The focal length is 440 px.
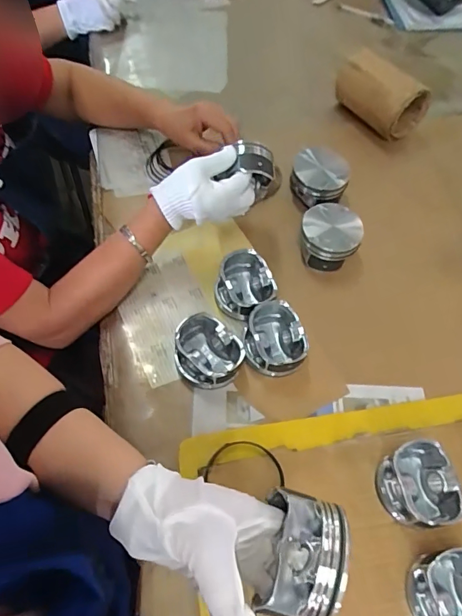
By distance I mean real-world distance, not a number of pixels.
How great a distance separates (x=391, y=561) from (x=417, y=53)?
3.240ft

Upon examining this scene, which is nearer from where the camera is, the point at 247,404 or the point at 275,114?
the point at 247,404

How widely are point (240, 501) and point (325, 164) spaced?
55.0 centimetres

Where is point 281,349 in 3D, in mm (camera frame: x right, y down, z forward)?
(65, 56, 567)

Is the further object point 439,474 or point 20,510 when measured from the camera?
point 439,474

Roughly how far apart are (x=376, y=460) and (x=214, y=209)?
35.6 cm

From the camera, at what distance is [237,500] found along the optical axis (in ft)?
0.944

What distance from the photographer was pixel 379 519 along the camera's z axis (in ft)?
1.523

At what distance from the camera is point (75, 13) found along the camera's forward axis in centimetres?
87.0

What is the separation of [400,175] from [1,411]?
70.9 centimetres

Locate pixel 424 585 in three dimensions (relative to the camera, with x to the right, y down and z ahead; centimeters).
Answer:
(19.2, 27.7, 42.0)

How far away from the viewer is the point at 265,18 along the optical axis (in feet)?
3.579

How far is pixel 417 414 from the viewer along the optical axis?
54.5cm

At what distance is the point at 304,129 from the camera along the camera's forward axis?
87.6 centimetres

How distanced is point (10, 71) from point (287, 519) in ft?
2.139

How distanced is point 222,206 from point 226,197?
0.038 feet

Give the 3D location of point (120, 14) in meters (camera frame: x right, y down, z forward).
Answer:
(-0.217, -0.563, 0.903)

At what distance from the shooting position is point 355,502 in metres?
0.473

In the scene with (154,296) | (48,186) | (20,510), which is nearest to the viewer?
(20,510)

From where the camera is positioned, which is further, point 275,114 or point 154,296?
point 275,114

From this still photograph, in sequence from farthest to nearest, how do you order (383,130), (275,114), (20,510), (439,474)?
(275,114) > (383,130) > (439,474) > (20,510)

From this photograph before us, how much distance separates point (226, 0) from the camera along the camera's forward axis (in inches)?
40.15

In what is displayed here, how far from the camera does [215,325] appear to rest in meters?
0.545
